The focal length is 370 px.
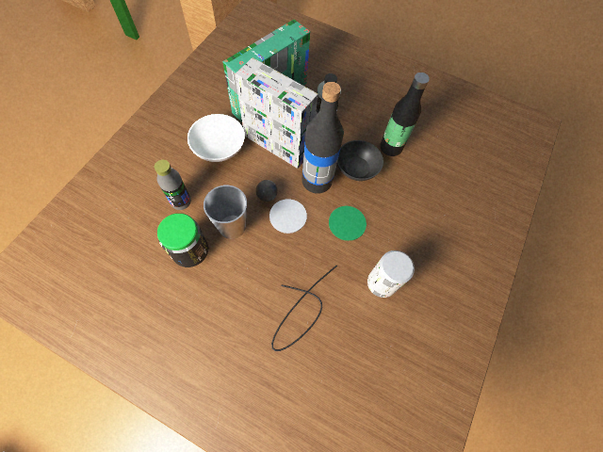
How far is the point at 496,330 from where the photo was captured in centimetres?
77.4

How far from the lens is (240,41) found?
1.088 metres

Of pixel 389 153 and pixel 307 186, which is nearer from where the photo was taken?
pixel 307 186

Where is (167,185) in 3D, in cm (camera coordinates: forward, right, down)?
(75.7, -27.7, -8.3)

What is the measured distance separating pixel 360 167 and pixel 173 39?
2.027 m

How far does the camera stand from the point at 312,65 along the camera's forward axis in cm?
106.2

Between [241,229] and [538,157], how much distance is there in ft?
2.596

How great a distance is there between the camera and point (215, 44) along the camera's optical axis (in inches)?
42.45

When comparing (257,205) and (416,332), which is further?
(257,205)

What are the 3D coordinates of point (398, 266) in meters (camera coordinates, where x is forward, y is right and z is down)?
(0.692, 0.182, 0.077)

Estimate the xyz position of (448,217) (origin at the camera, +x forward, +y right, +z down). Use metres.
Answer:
(0.879, 0.351, -0.021)

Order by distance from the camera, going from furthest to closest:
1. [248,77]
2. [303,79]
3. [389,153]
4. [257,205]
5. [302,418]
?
[303,79]
[389,153]
[257,205]
[248,77]
[302,418]

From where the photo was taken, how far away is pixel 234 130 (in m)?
0.933

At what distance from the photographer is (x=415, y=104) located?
791 millimetres

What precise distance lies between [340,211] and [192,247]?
348mm

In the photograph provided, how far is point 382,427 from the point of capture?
2.263 feet

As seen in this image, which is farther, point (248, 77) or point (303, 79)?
point (303, 79)

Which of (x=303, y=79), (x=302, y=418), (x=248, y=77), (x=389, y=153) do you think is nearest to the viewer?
(x=302, y=418)

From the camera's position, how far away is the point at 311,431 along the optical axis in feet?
2.235

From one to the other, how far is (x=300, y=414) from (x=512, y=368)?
1.346 m

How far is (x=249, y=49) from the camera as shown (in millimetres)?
840

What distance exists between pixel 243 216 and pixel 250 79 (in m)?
0.282

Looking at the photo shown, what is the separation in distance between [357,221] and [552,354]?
140.9cm
